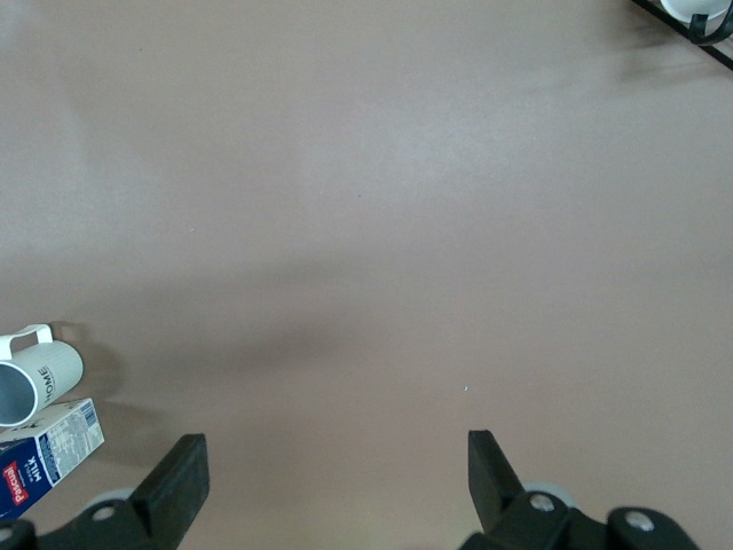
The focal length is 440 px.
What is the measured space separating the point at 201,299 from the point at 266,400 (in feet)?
0.562

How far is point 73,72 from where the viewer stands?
558 millimetres

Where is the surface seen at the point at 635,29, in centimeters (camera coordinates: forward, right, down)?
(54.9, 33.3, -31.0)

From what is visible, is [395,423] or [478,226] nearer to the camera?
[478,226]

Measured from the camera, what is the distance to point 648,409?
0.642m

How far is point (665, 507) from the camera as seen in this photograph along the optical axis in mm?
671

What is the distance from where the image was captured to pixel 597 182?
1.915 feet

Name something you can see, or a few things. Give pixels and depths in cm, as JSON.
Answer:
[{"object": "cup", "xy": [34, 372], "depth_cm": 53.6}]

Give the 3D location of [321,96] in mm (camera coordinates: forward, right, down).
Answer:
(564, -61, -230)

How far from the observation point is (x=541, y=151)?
0.577 metres

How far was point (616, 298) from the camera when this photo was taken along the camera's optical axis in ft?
2.009

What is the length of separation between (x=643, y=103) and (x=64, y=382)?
0.841m

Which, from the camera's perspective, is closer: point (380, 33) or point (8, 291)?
point (380, 33)

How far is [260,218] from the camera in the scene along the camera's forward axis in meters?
0.592

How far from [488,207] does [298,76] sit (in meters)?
0.299

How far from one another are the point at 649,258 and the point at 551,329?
16.4cm

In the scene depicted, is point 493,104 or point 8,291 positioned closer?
point 493,104

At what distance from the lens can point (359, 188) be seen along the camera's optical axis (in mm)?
585
